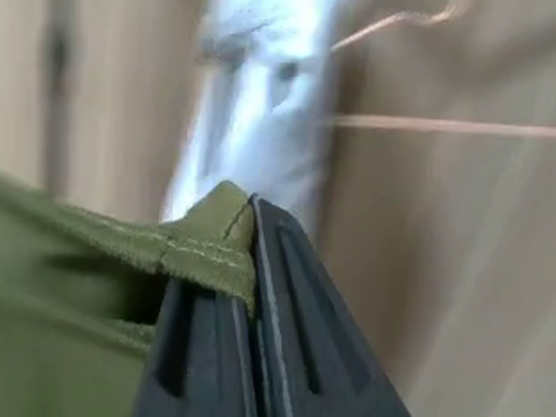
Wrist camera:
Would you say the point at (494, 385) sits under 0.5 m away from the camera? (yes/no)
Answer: no
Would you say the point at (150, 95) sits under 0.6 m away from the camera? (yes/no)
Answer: no
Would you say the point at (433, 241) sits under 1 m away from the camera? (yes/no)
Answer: yes
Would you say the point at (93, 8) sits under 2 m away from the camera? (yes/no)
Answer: yes
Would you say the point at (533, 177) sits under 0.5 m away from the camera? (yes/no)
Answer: no
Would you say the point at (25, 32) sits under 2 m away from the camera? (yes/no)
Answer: yes
